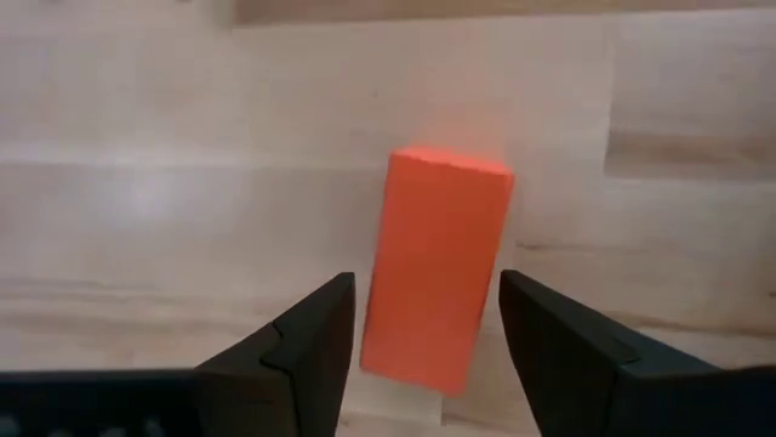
How far is the red-orange bar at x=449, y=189 from the fingertips, broken down into sideways, up-down and forward-back?
1. right by 0.002 m, down by 0.029 m, back by 0.006 m
2. right by 0.002 m, up by 0.029 m, back by 0.006 m
2
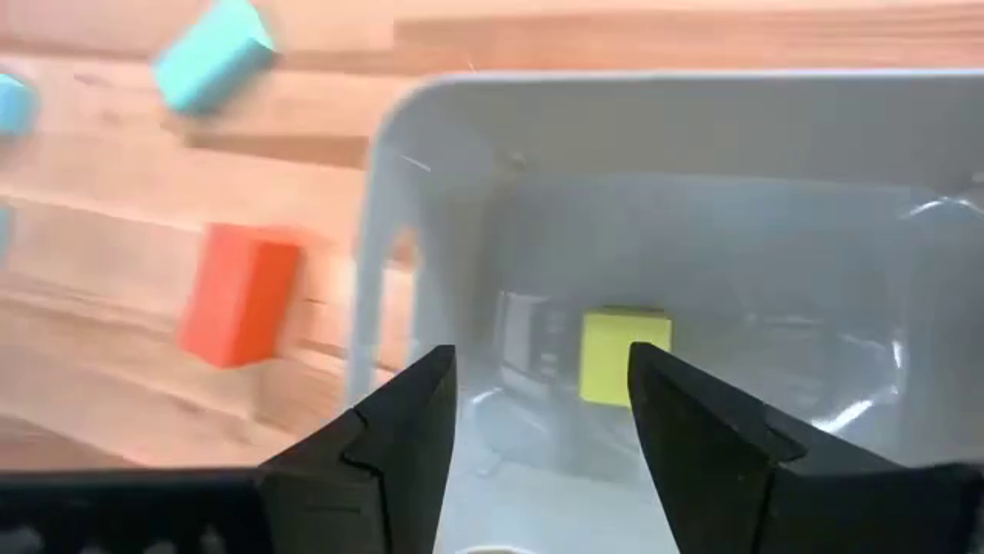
How far is the light blue block at x=223, y=51 from the fingertips, broken down into sideways, up-down and forward-back?
1. left by 0.149 m, up by 0.076 m, forward by 0.173 m
2. right by 0.149 m, up by 0.076 m, forward by 0.173 m
3. right by 0.149 m, down by 0.076 m, forward by 0.173 m
4. left by 0.149 m, down by 0.076 m, forward by 0.173 m
1
